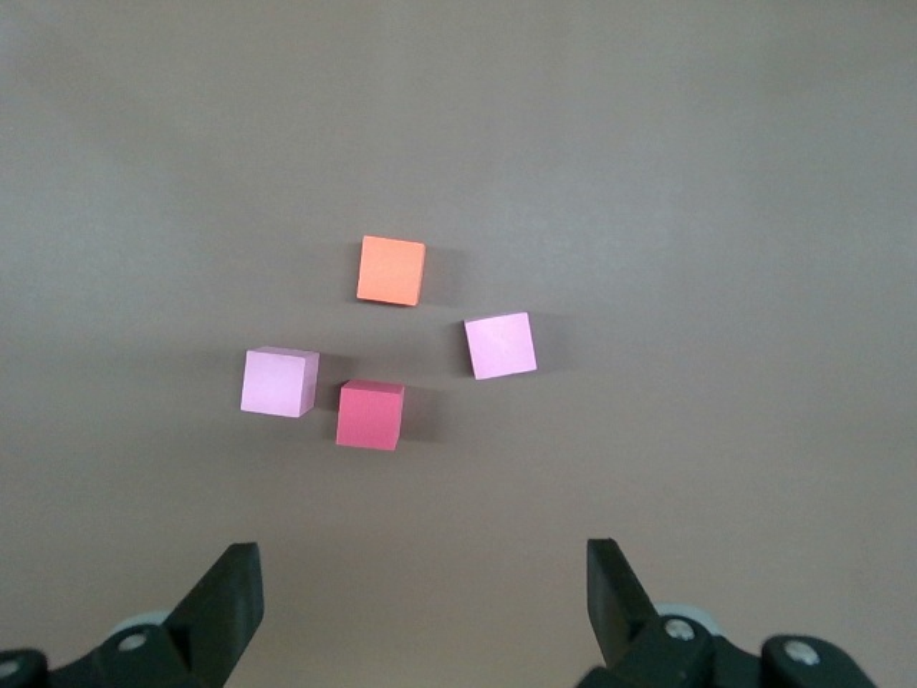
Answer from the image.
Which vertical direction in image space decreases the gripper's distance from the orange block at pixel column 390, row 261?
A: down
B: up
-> B: up
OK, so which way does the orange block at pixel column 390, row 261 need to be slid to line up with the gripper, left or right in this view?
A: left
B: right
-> B: right
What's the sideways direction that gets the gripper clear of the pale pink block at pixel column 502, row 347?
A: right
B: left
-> B: left
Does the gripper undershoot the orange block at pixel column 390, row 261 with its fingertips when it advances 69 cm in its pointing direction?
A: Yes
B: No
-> B: No
